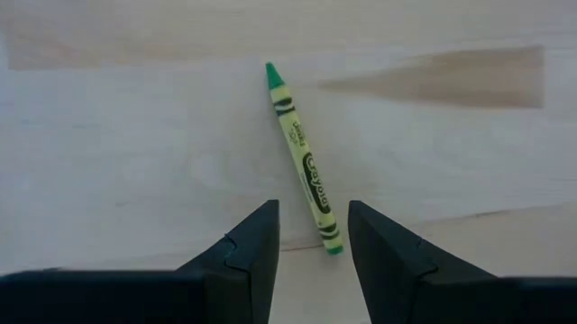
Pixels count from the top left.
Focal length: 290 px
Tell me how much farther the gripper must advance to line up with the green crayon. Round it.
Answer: 3 cm
